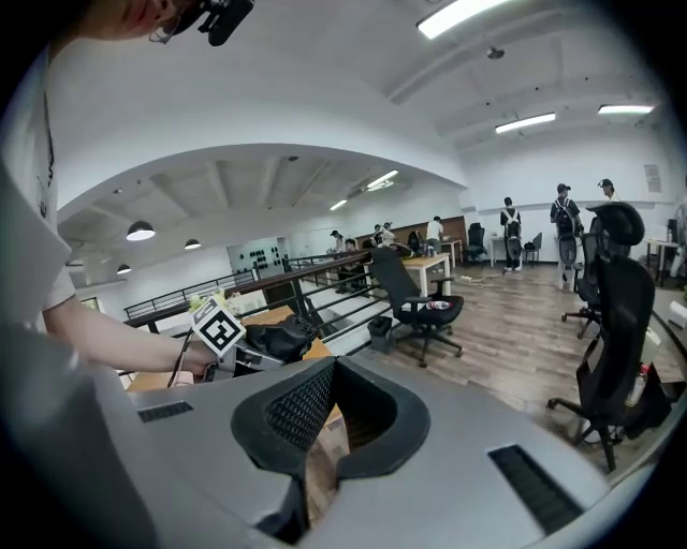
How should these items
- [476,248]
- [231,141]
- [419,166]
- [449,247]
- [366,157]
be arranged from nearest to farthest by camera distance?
1. [231,141]
2. [366,157]
3. [419,166]
4. [476,248]
5. [449,247]

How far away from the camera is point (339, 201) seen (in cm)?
630.2

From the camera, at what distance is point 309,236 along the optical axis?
7055 millimetres

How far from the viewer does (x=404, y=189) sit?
5.12 m

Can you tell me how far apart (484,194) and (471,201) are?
395mm

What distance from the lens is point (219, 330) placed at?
23.0 centimetres

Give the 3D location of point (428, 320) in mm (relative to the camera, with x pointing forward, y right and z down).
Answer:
(1195, 713, 359)

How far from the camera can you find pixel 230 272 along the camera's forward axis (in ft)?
19.54

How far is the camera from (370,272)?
1.57 m

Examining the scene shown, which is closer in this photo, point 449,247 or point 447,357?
point 447,357

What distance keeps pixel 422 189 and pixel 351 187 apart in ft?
8.11

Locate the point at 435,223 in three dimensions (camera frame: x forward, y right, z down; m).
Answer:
(3.977, 2.595, -1.428)

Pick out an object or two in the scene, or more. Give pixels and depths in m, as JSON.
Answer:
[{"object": "umbrella", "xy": [280, 338], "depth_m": 0.323}]

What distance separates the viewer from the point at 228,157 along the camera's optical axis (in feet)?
3.59

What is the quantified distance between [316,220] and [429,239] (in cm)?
495.3

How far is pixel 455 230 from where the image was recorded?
168.95 inches

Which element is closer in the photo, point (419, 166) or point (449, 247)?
point (419, 166)

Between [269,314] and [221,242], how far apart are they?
6.11 meters
